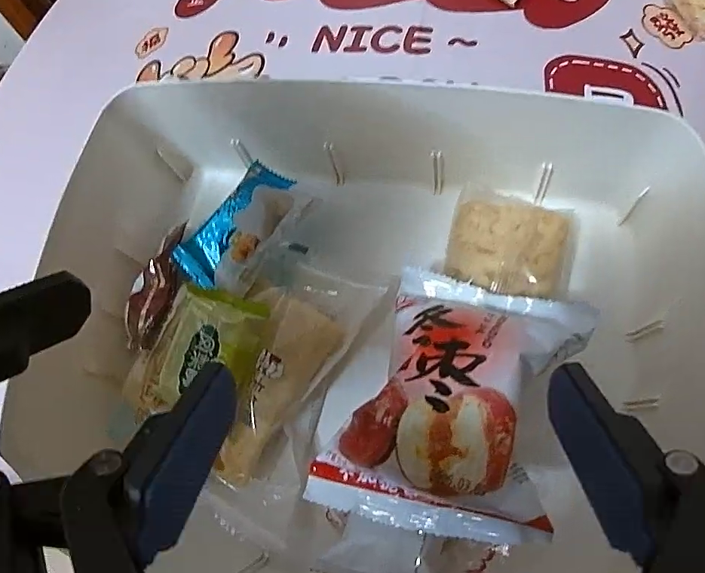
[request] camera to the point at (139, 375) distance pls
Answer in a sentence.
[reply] The point at (139, 375) is at a depth of 239 millimeters.
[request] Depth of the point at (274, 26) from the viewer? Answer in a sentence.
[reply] The point at (274, 26) is at a depth of 339 millimeters.
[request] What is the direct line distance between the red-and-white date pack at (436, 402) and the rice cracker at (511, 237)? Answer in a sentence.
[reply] A string stretched from the red-and-white date pack at (436, 402) to the rice cracker at (511, 237) would measure 104 millimeters.
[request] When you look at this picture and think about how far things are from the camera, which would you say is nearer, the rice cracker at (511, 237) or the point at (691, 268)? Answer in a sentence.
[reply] Measured from the camera, the closer of the rice cracker at (511, 237) and the point at (691, 268) is the point at (691, 268).
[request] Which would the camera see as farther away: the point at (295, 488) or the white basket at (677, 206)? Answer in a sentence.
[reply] Between the white basket at (677, 206) and the point at (295, 488), the one that lies farther from the camera is the point at (295, 488).
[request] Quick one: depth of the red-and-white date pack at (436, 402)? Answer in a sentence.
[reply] Judging by eye, the red-and-white date pack at (436, 402) is 153 millimeters from the camera.
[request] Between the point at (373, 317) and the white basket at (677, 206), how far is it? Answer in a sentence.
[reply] The straight-line distance between the white basket at (677, 206) and the point at (373, 317) is 168 millimeters.
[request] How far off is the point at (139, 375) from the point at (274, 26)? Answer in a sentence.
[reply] The segment joining the point at (274, 26) and the point at (139, 375) has a length of 290 millimeters.
